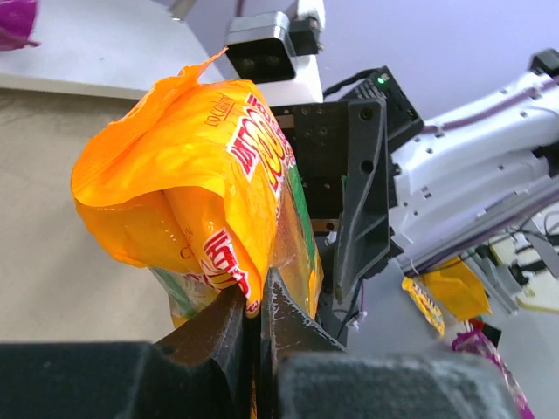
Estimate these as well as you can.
So how far away from us is the point at (262,78) in this picture? I need it in cm. Number only.
Answer:
26.9
distance the point at (114,326) and the point at (304,234)
I need it in cm. Number only.
Answer:
23.3
What distance separates the point at (547,354) from the camera? I need it in cm. Number only.
Answer:
261.0
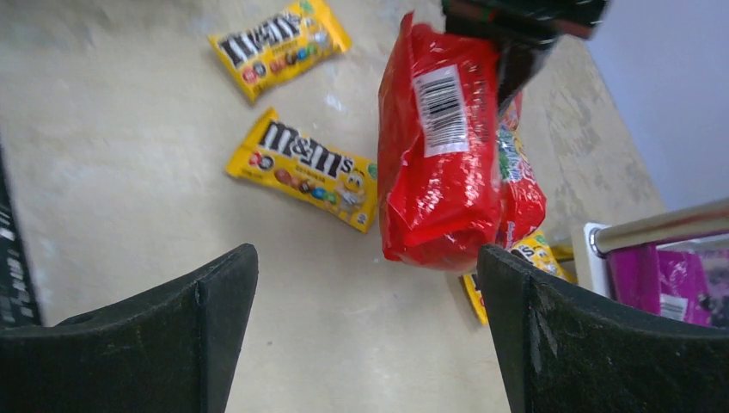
So how far away from us is the point at (78,82) in this picture? I need it in cm. Number only.
Answer:
27.6
distance the point at (212,142) and the point at (78,82)
I need it in cm. Number only.
Answer:
10.2
What distance separates the point at (315,23) from the camera? I need it in cm. Number only.
Answer:
34.9
